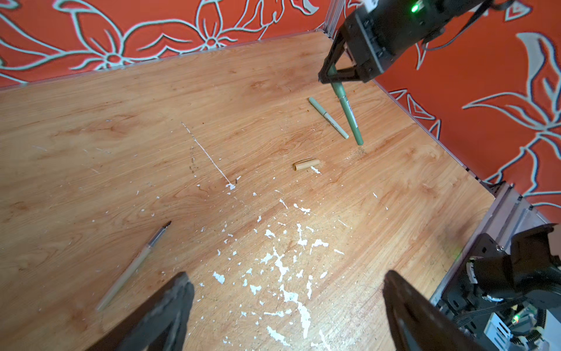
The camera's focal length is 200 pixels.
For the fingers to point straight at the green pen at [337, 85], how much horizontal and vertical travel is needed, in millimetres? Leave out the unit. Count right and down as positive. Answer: (+81, -60)
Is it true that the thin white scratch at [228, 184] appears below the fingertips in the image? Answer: no
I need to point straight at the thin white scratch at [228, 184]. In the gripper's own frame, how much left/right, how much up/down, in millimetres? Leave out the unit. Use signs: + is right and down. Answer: (-102, +100)
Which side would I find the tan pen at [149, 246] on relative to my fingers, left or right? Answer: left
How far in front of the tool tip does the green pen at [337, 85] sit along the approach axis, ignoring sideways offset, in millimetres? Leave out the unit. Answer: 254
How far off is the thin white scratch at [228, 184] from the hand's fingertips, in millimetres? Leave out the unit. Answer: 289
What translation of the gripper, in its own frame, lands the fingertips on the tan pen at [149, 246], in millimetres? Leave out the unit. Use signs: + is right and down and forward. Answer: (-196, +135, +146)
